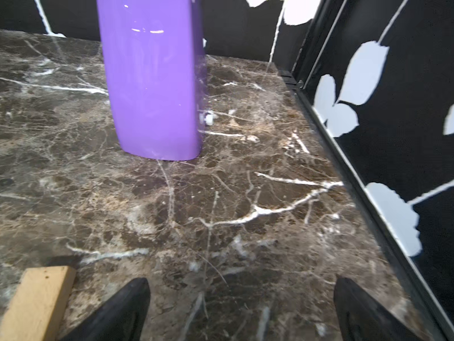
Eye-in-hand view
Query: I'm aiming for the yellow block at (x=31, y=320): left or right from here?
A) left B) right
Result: A
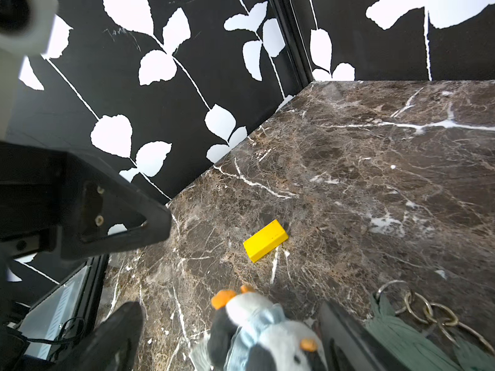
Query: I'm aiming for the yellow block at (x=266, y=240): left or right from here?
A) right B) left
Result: A
